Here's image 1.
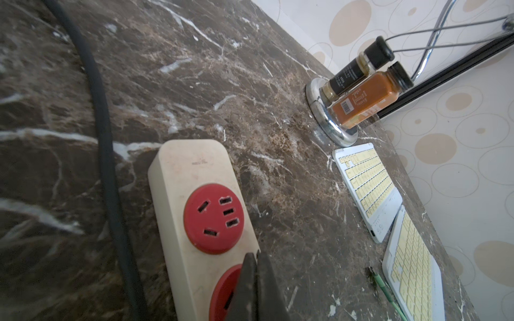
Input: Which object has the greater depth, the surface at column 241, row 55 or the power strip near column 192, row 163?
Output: The surface at column 241, row 55
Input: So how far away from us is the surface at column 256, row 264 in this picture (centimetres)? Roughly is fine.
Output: 8 centimetres
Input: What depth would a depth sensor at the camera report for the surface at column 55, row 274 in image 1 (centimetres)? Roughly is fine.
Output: 8 centimetres
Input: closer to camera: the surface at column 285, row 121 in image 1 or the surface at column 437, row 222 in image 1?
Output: The surface at column 285, row 121 in image 1
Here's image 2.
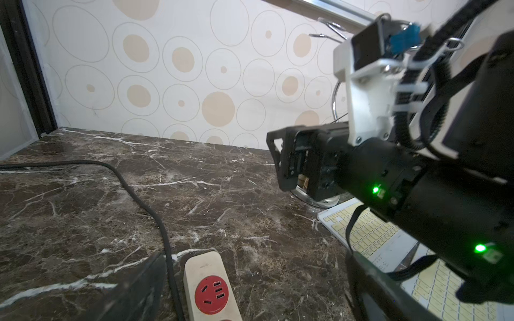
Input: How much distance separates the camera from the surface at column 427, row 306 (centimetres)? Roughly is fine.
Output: 27 centimetres
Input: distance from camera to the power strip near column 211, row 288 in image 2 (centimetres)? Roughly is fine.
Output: 20 centimetres
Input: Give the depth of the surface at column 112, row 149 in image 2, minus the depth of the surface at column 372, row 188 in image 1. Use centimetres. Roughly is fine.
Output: 9 centimetres
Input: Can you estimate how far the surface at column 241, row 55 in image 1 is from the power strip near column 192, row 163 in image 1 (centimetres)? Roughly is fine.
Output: 20 centimetres
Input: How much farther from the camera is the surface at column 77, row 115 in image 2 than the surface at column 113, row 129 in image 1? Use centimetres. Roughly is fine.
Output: 38 centimetres
